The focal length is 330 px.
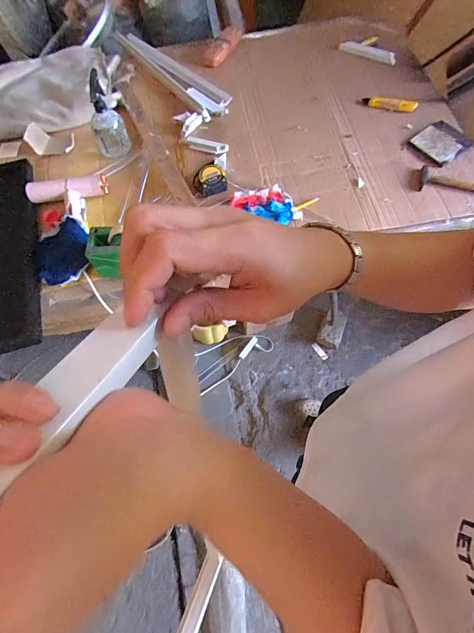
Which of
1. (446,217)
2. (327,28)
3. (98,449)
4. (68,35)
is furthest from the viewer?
(68,35)

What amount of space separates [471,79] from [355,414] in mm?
1699

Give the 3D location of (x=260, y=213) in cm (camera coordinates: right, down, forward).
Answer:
(5.5, -24.4, 79.1)

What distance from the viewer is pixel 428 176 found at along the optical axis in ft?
2.782

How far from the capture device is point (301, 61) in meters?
1.031

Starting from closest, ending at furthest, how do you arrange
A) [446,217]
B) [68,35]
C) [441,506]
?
[441,506]
[446,217]
[68,35]

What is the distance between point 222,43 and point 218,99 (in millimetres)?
286

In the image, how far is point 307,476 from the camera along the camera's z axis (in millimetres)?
480

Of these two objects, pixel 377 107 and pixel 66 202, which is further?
pixel 377 107

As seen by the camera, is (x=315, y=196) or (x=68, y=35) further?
(x=68, y=35)

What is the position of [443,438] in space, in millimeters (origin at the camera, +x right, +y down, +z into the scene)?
(186, 109, 301)

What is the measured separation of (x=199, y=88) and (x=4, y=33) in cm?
95.9

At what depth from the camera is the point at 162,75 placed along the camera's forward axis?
105.6 cm

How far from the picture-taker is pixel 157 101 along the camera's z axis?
3.295 ft

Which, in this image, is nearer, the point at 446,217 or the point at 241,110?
the point at 446,217

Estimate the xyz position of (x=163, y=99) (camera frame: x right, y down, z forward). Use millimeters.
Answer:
(-221, -656, 1012)

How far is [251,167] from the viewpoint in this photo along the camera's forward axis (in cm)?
86.8

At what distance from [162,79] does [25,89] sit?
39.4 centimetres

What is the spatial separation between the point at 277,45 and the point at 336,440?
1.221 m

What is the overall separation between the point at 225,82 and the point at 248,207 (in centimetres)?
47.0

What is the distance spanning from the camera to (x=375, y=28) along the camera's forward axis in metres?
1.293

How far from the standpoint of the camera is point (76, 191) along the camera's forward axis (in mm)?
834

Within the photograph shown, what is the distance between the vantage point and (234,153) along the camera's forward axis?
0.900 meters
